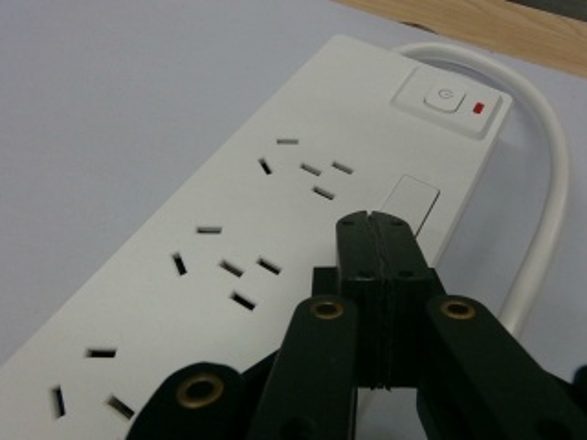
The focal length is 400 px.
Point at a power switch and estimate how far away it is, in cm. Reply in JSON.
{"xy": [443, 99], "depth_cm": 15.6}
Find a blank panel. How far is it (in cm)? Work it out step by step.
Position in the image: (411, 204)
Edges: (393, 190), (429, 212)
Size in pixels = sqrt((429 - 393)**2 + (212 - 190)**2) = 42 px
Physical size ~ 1.4 cm
Distance = focal length * physical size / size in pixels = 400 * 1.4 / 42 = 13.3 cm
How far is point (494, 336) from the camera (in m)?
0.06
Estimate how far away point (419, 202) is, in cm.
13.2
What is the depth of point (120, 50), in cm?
21.2
